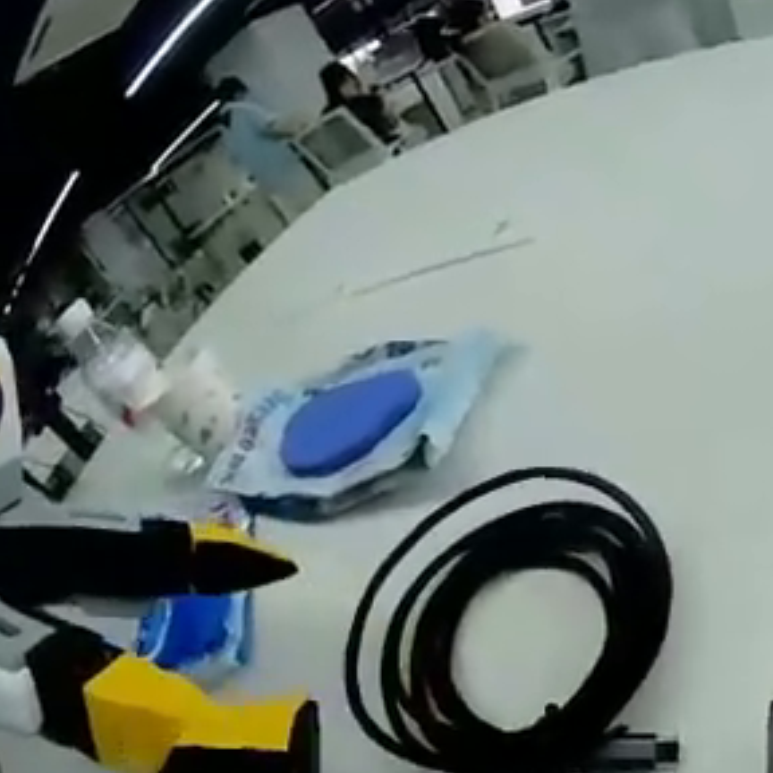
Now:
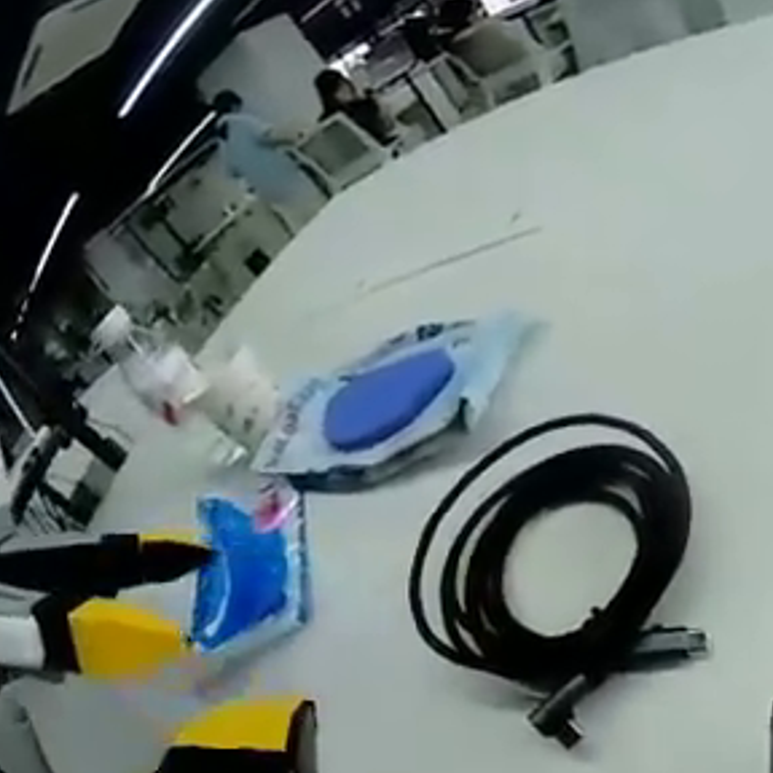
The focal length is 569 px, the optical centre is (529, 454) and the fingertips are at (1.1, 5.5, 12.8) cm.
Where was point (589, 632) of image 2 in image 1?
[543, 732]
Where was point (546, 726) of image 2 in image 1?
out of view
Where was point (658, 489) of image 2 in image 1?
[633, 560]
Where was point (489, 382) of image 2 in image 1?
[456, 413]
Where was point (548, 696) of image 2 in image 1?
out of view
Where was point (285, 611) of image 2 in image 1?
[224, 649]
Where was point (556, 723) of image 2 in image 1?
out of view
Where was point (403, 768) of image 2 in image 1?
out of view
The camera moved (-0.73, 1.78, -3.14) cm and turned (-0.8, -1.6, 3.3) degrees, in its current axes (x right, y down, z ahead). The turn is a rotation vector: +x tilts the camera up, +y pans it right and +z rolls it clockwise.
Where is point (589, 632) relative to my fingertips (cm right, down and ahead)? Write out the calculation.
Same point in image 1: (543, 732)
Lens distortion: too large to triangulate
Estimated depth ≈ 17.7 cm
Right of the camera ≈ 1.9 cm
Down from the camera ≈ 5.8 cm
From the fingertips = (right, down, depth) − fingertips = (1.9, 5.8, 17.7) − (1.1, 5.5, 12.8) = (0.8, 0.3, 4.9) cm
Between the fingers? no
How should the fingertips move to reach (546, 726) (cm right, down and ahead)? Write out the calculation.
Same point in image 1: out of view, so can't triangulate
Estimated depth ≈ 16.5 cm
Right of the camera ≈ 0.5 cm
Down from the camera ≈ 8.6 cm
From the fingertips = (right, down, depth) − fingertips = (0.5, 8.6, 16.5) − (1.1, 5.5, 12.8) = (-0.6, 3.1, 3.7) cm
Between the fingers? no
